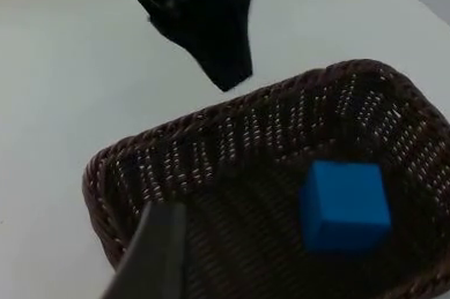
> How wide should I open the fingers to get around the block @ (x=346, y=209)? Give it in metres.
~0.066 metres.
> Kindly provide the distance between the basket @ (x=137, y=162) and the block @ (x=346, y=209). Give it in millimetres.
~155 millimetres.
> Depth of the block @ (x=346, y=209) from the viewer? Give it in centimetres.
~50.8 centimetres.
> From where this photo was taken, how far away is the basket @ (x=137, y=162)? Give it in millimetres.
~529 millimetres.
